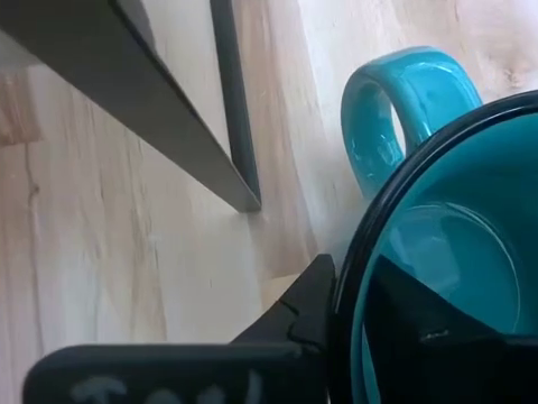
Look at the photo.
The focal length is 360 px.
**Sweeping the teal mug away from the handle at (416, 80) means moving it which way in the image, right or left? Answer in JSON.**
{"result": "right"}

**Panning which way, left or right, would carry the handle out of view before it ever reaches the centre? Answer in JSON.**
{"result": "left"}

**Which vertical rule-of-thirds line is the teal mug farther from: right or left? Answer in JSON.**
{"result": "left"}

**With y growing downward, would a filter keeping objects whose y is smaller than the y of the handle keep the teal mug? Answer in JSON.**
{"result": "no"}

